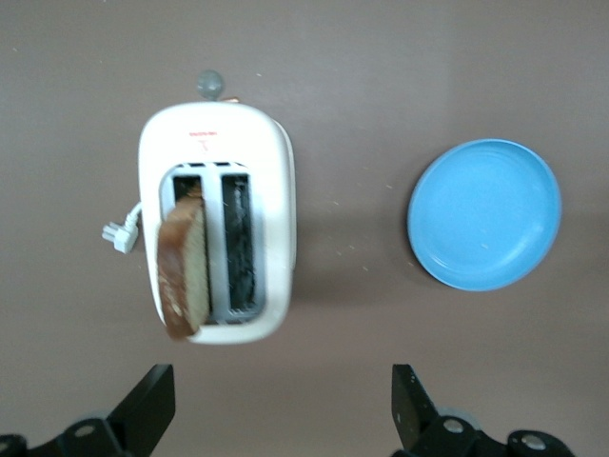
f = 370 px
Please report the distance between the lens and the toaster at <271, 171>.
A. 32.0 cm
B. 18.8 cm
A

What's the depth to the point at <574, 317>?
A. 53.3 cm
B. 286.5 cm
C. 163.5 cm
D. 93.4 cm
A

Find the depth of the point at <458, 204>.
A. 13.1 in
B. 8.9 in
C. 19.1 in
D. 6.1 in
C

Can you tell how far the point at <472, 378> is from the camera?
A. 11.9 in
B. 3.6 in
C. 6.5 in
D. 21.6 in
D

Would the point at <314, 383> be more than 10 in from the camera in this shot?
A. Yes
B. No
A

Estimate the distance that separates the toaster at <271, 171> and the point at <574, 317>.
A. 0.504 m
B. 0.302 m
A

